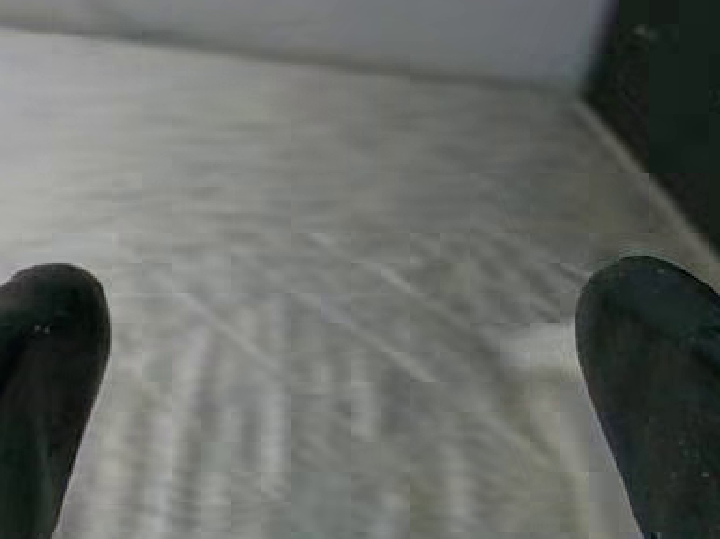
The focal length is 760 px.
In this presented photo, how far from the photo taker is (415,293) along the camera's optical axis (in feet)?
2.424

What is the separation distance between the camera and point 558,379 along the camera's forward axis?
566mm

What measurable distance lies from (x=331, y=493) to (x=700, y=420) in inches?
18.45

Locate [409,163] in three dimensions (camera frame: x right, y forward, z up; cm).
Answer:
(6.1, 96.9, 13.4)

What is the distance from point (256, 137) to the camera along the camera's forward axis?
96.4cm

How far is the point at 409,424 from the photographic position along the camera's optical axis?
1.941ft

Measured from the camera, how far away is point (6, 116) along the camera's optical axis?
90.8 cm

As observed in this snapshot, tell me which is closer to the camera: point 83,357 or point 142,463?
point 83,357

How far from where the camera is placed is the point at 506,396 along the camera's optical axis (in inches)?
25.17

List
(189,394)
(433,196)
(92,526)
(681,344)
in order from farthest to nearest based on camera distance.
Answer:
1. (433,196)
2. (189,394)
3. (92,526)
4. (681,344)

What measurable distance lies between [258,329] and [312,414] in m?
0.107

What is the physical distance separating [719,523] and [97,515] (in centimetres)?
46.3

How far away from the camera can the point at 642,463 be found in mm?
90

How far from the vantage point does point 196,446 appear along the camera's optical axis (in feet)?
1.746

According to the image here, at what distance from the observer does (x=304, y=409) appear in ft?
1.915

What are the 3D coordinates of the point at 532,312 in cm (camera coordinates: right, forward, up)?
(16.4, 74.4, -4.2)

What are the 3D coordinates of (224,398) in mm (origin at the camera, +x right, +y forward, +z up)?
(-105, 577, -100)

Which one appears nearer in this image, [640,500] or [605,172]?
[640,500]

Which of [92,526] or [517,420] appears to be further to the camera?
[517,420]

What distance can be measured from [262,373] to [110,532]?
0.597ft

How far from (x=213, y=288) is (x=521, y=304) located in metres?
0.298

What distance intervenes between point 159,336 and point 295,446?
158 mm

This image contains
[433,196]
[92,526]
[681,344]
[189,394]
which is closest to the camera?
[681,344]
